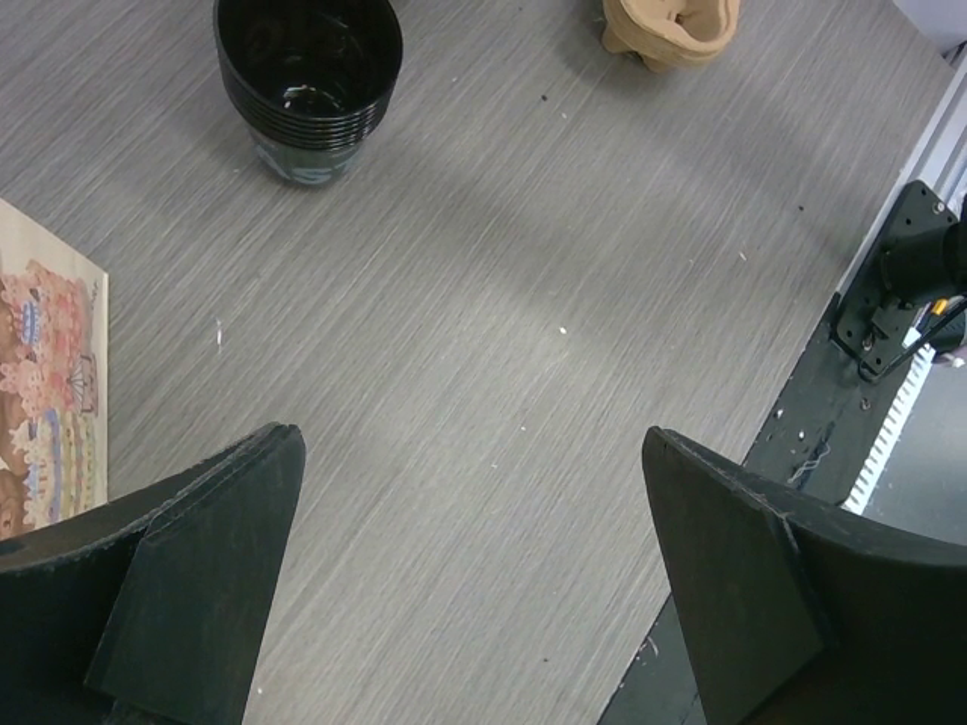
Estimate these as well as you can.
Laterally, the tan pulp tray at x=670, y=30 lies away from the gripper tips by 143 millimeters right.
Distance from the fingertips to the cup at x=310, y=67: 310 millimeters.
